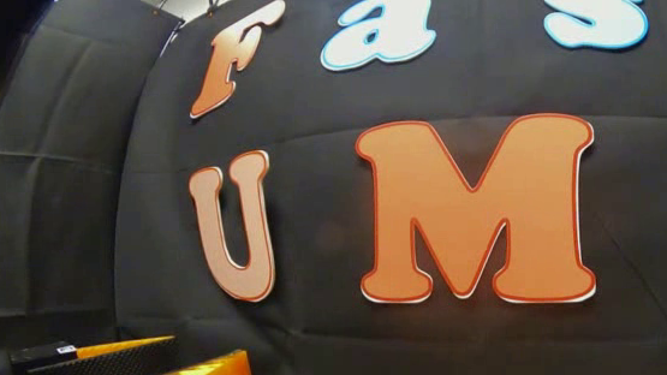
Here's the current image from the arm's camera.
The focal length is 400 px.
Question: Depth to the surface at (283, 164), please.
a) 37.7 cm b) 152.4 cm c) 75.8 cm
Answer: c

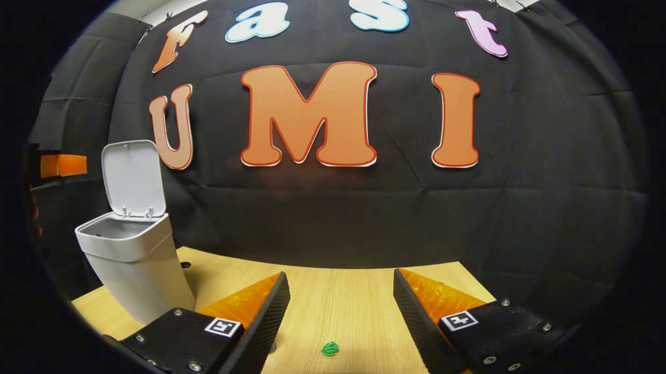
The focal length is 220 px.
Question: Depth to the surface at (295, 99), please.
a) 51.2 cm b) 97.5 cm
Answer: a

